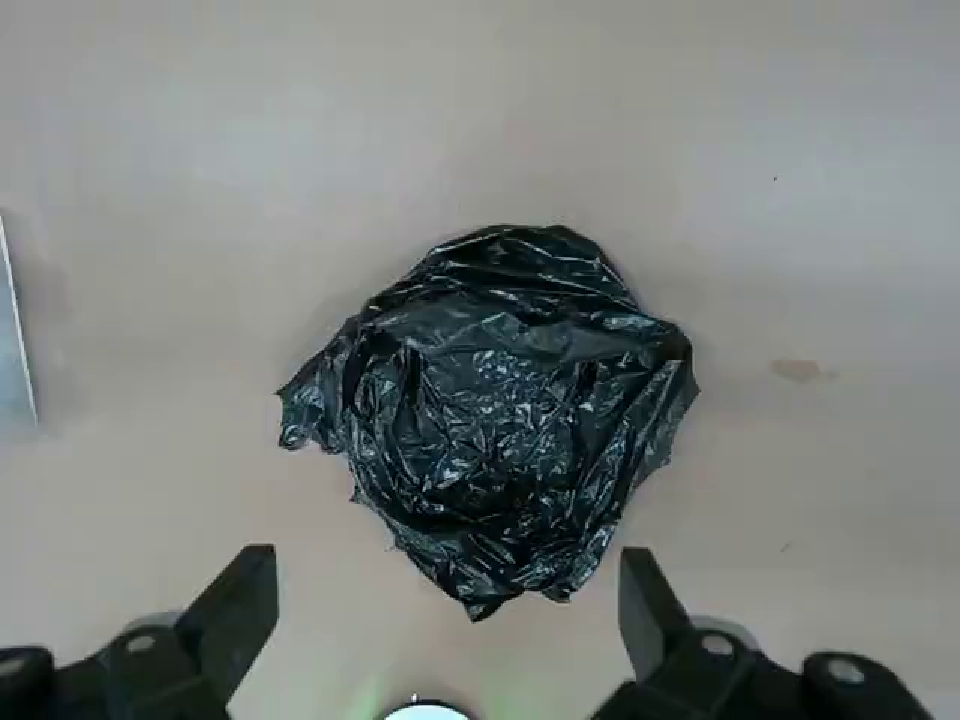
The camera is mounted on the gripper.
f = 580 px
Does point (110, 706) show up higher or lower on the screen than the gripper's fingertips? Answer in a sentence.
Point (110, 706) is lower in the photo.
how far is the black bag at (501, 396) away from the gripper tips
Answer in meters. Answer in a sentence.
Measured at the fingertips, my distance to the black bag is 0.442 m.
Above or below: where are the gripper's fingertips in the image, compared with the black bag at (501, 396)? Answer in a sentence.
The gripper's fingertips appear below the black bag at (501, 396) in the image.
